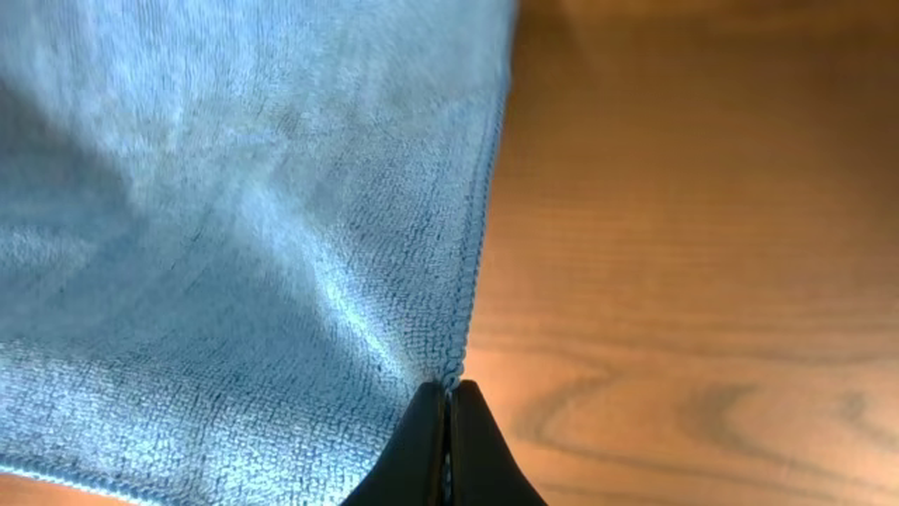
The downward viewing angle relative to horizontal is 80°.
